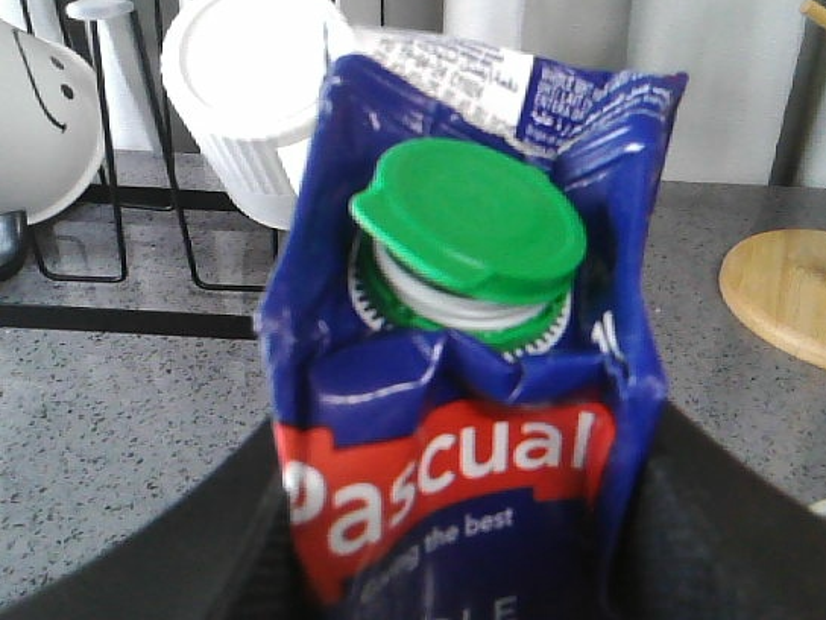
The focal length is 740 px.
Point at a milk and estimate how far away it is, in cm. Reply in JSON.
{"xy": [454, 476], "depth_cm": 8.4}
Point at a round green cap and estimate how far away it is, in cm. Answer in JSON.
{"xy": [469, 218], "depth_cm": 8.5}
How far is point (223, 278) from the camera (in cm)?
41.0
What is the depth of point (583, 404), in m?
0.09
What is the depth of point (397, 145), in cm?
9.6
